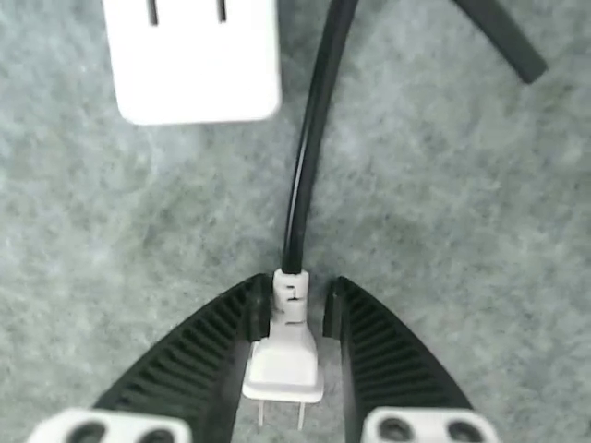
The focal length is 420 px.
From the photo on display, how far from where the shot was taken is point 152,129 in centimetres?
10.2

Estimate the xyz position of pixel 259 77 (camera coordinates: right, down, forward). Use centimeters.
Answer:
(-0.9, -2.7, 7.7)

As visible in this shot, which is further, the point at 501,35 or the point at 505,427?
the point at 505,427

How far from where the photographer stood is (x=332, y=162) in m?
0.106

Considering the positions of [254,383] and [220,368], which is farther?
[254,383]

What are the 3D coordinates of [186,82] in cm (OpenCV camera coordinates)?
(-2.2, -2.6, 7.7)

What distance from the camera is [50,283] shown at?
0.119 meters

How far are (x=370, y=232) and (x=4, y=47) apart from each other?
99 mm

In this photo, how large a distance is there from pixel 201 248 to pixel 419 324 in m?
0.068

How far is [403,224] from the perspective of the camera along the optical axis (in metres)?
0.113

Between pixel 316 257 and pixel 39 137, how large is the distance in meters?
0.076

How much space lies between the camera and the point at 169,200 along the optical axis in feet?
0.360

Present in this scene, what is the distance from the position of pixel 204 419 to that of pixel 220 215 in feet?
0.170

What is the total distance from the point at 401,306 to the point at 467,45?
0.235ft

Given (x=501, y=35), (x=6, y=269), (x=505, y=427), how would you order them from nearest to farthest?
(x=501, y=35), (x=6, y=269), (x=505, y=427)

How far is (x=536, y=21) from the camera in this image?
9.4cm

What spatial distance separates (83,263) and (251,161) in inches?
2.21

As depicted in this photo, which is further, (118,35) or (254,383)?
(254,383)

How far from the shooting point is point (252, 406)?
13.8 centimetres

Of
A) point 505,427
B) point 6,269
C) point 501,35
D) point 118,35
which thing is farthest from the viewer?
point 505,427

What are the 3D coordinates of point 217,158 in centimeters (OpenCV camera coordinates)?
(-2.2, -1.6, 10.5)

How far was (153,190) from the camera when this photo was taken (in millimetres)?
109

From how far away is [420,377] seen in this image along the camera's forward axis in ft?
0.285
